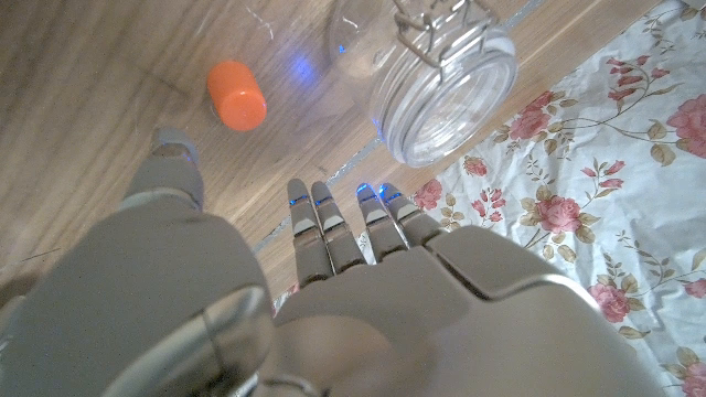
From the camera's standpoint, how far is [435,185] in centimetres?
50.0

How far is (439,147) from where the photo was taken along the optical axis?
0.494 ft

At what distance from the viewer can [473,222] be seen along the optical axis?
44.7 centimetres

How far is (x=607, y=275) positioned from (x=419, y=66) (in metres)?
0.445

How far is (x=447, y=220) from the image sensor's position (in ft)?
1.558

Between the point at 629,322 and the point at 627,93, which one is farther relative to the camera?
the point at 627,93

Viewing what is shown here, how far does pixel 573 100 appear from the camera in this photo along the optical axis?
1.348ft

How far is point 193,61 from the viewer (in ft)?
0.425

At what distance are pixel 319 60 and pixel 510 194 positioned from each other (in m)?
0.404

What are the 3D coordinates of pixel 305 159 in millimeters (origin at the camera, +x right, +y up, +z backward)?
(-41, 40, -241)

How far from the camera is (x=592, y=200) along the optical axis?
36.9 cm

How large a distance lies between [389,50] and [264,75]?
0.084 m

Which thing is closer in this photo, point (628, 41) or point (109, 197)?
point (109, 197)

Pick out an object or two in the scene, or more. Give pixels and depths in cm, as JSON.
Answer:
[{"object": "orange cap", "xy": [237, 94], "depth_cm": 13.1}]

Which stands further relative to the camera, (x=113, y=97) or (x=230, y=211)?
(x=230, y=211)

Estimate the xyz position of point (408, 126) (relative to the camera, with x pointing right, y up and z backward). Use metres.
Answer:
(0.030, 0.035, -0.121)

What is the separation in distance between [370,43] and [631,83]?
0.505 meters

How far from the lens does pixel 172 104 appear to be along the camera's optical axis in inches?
5.54
